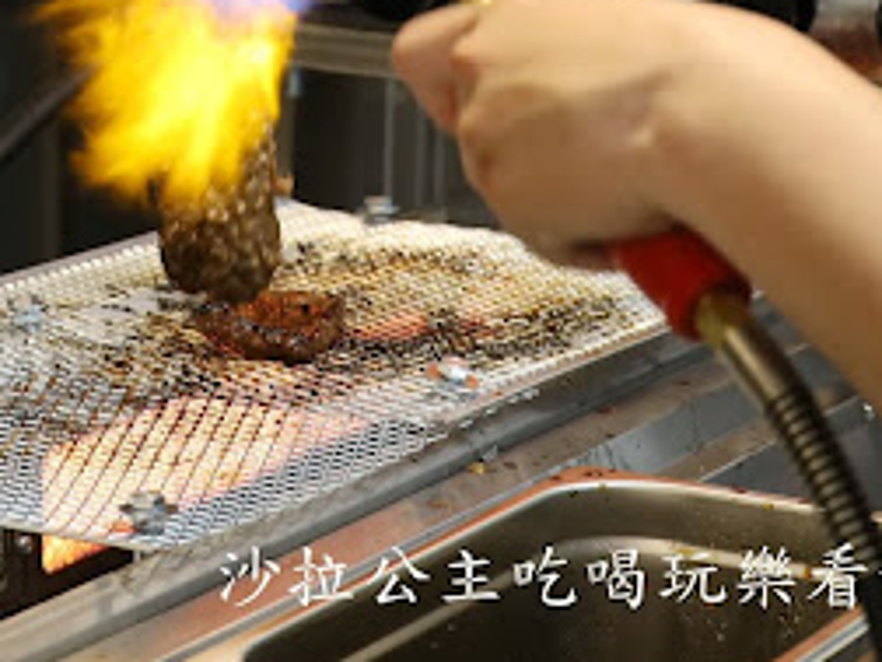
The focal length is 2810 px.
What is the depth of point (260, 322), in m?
2.059
